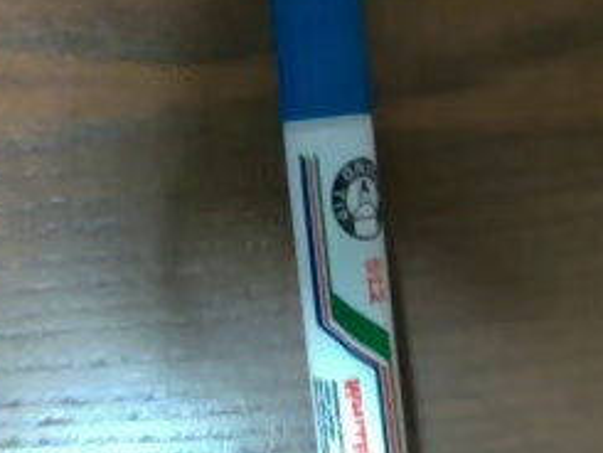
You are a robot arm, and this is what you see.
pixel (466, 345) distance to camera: 0.146 m.
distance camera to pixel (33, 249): 0.147 m.
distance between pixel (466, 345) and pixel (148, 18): 0.082 m.
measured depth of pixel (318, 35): 0.128 m.
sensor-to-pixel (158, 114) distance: 0.144 m.
